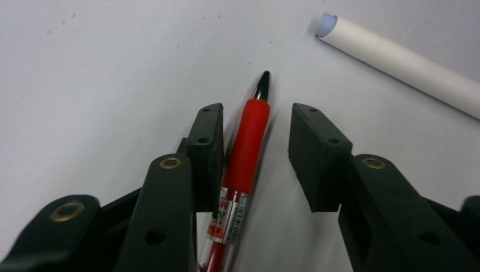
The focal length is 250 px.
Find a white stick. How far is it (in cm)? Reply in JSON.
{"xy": [440, 82], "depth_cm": 10.5}
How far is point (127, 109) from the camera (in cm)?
11.3
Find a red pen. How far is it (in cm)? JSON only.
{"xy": [237, 184], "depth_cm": 9.3}
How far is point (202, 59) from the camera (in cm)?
11.9
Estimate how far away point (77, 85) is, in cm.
11.6
